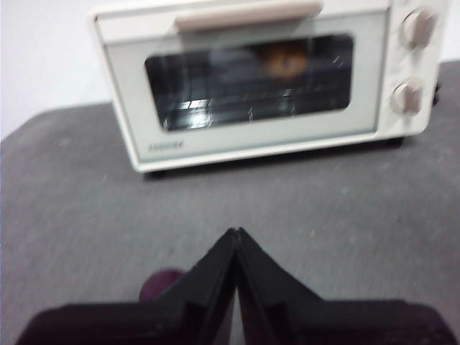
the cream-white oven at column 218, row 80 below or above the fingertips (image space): above
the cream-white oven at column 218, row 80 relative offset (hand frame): 2.0 centimeters left / 4.1 centimeters up / 26.3 centimeters forward
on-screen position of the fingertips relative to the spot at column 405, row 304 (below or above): above
